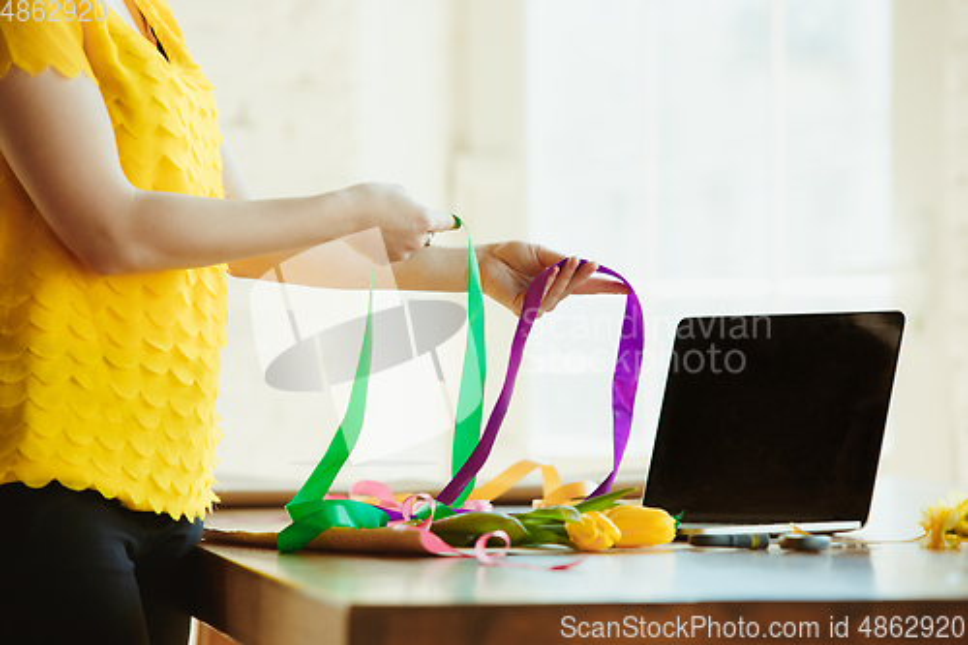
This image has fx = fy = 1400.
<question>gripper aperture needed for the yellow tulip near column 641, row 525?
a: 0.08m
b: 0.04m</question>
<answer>b</answer>
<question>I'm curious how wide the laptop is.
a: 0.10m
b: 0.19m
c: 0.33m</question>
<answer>c</answer>
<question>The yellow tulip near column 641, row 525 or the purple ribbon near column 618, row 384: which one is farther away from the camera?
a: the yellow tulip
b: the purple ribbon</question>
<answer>b</answer>
